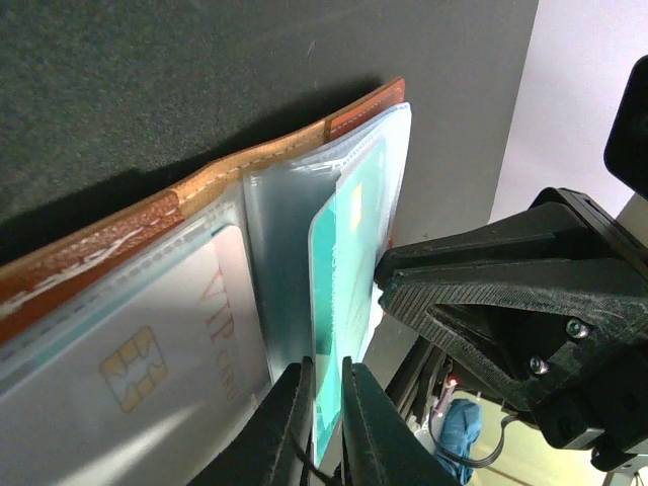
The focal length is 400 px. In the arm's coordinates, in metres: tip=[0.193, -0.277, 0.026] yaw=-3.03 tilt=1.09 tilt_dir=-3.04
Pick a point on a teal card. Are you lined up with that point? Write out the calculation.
Teal card: pixel (345, 240)
Going straight down, the gripper lands at: (275, 363)
Gap right in the picture: about 0.017 m
Gap up in the picture: about 0.031 m
Picture right, in the arm's axes = (cos(yaw), sin(yaw)) = (cos(-3.03), sin(-3.03)) = (-0.994, -0.111)
Picture up, in the arm's axes = (-sin(yaw), cos(yaw)) = (0.111, -0.994)
Move = gap right * picture right + gap up * picture up = 0.017 * (-0.994, -0.111) + 0.031 * (0.111, -0.994) = (-0.013, -0.033) m
Goal = tip + move = (0.193, -0.277) + (-0.013, -0.033) = (0.180, -0.310) m
Distance to move = sqrt((-0.013)^2 + (-0.033)^2) = 0.035 m
Lined up (within 0.02 m)? 0.035 >= 0.02, so no
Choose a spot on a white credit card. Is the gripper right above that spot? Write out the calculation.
White credit card: pixel (134, 405)
Going straight down, the gripper lands at: (275, 363)
Gap right in the picture: about -0.040 m
Gap up in the picture: about 0.025 m (measured in the arm's xy plane; from this camera angle, the point appears below the landing spot)
Picture right, in the arm's axes = (cos(yaw), sin(yaw)) = (cos(-3.03), sin(-3.03)) = (-0.994, -0.111)
Picture up, in the arm's axes = (-sin(yaw), cos(yaw)) = (0.111, -0.994)
Move = gap right * picture right + gap up * picture up = -0.040 * (-0.994, -0.111) + 0.025 * (0.111, -0.994) = (0.043, -0.020) m
Goal = tip + move = (0.193, -0.277) + (0.043, -0.020) = (0.236, -0.297) m
Distance to move = sqrt(0.043^2 + (-0.020)^2) = 0.047 m
Lined up (within 0.02 m)? 0.047 >= 0.02, so no
